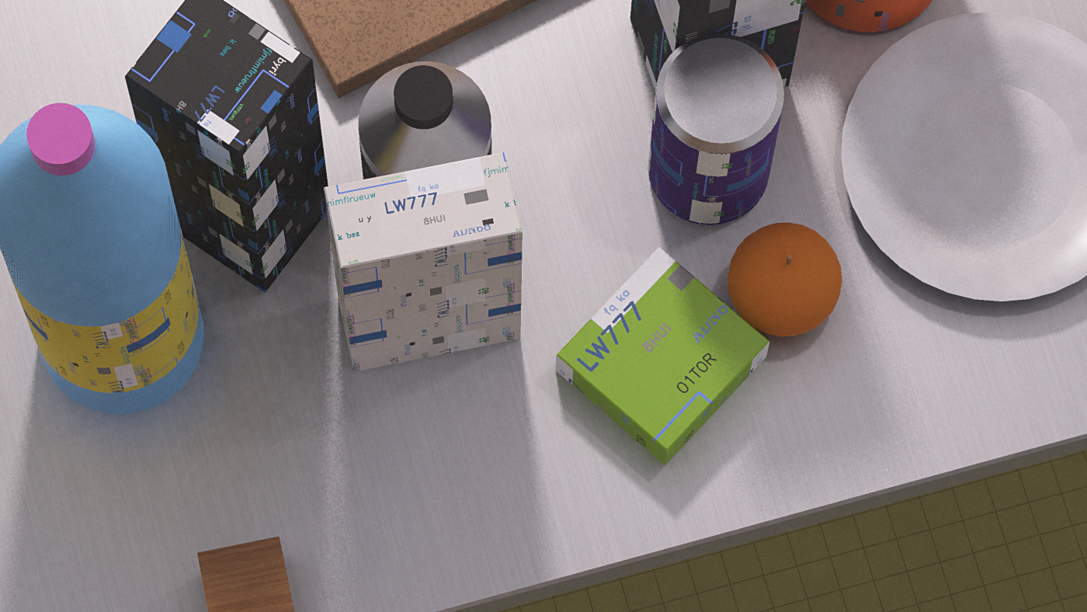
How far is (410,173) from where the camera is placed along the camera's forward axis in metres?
1.921

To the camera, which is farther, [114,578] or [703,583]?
[703,583]

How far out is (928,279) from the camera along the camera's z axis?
2076mm

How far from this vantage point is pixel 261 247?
202.2 cm

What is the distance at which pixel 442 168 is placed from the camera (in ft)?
6.305

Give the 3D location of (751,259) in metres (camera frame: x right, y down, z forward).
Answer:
(0.110, -0.024, 2.043)

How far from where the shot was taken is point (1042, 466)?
2953 millimetres

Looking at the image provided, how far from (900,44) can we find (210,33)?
41.9 centimetres

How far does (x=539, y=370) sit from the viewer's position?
6.812ft

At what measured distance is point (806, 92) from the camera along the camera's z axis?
2126mm

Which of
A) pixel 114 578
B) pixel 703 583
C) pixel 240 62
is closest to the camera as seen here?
pixel 240 62

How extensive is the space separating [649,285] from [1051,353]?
22.1cm

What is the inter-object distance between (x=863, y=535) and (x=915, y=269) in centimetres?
88.0

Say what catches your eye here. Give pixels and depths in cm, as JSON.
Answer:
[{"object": "bottle", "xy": [98, 257], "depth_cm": 183.8}, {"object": "box", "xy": [234, 136], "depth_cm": 188.1}]

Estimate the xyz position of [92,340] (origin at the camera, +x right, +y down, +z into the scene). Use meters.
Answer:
(-0.225, 0.017, 1.940)

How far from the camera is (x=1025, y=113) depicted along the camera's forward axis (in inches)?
83.45

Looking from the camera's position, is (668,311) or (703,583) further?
(703,583)

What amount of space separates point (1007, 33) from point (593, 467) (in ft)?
1.090
